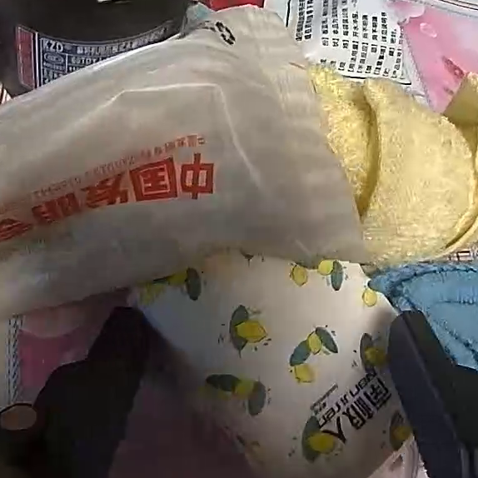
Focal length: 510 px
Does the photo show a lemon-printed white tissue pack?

yes

